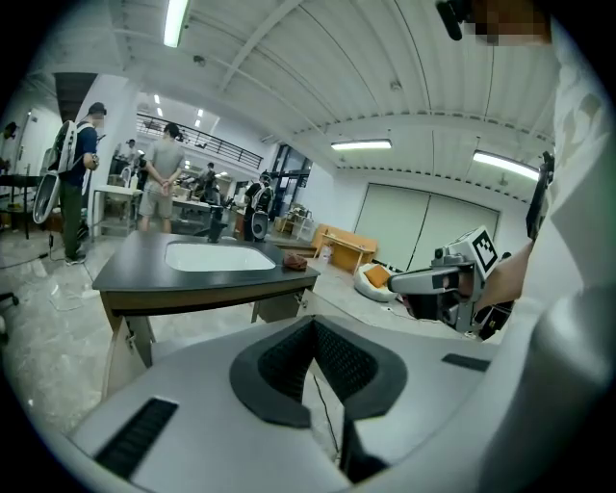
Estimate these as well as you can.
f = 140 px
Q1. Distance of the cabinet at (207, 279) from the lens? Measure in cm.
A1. It's about 35.7 cm away.

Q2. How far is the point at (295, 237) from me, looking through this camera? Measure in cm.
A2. That's 489.7 cm.

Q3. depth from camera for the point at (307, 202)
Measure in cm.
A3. It's about 516.3 cm away.

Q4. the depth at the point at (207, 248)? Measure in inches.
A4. 22.4 in or so.

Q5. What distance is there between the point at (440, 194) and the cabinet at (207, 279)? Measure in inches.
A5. Best guess: 177.6 in.

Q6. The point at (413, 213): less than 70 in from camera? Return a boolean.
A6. false

